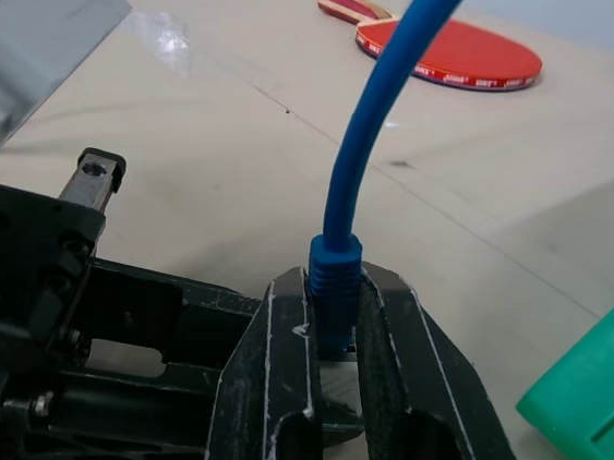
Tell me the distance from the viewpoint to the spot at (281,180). 20.2 centimetres
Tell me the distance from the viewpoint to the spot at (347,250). 8.1 centimetres
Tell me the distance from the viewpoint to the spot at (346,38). 37.3 centimetres
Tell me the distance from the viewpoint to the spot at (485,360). 13.8 centimetres
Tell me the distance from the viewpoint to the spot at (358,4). 41.0 centimetres
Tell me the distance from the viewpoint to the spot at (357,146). 7.1 centimetres
